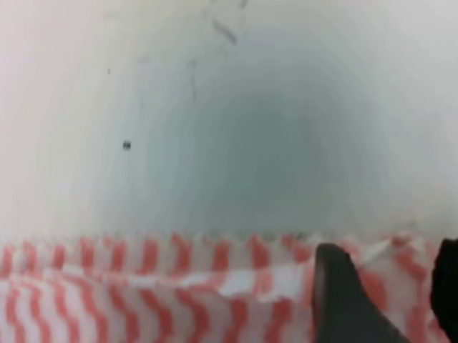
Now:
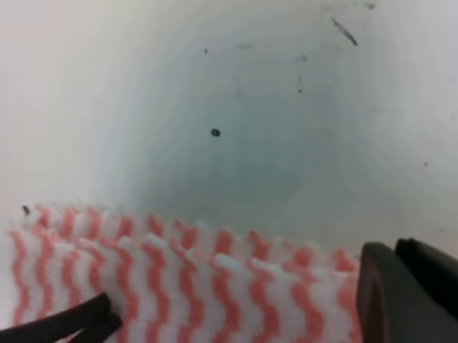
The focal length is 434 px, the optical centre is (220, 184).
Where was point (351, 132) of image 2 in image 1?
[243, 121]
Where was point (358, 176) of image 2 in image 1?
[255, 160]
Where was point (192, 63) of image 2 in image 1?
[98, 87]
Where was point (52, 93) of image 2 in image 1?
out of view
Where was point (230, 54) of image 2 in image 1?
[130, 72]
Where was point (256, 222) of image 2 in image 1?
[173, 222]
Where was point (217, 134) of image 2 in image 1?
[128, 146]
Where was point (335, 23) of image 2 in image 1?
[215, 27]
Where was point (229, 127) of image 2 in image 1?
[138, 138]
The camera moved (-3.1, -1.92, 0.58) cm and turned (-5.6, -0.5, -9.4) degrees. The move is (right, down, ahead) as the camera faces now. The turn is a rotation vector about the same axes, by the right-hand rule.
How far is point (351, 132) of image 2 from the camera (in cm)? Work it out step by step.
In image 1: (243, 121)
Lens distortion: small
Without the rotation = (243, 121) rotated by (5.6, 0.5, 9.4) degrees = (261, 82)
Disparity in x = 261 - 351 = -90 px
Pixels from centre = 261 - 220 = 41 px
Depth = (focal length * move right - pixels from centre * move ahead) / disparity = (434 * (-3.1) - 41 * 0.58) / (-90) = (-1345.4 - 23.78) / (-90) = -1369.18 / (-90) = 15.2 cm
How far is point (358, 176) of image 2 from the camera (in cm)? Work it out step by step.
In image 1: (255, 160)
Lens distortion: small
Without the rotation = (255, 160) rotated by (5.6, 0.5, 9.4) degrees = (266, 124)
Disparity in x = 266 - 358 = -92 px
Pixels from centre = 266 - 220 = 46 px
Depth = (focal length * move right - pixels from centre * move ahead) / disparity = (434 * (-3.1) - 46 * 0.58) / (-92) = (-1345.4 - 26.68) / (-92) = -1372.08 / (-92) = 14.9 cm
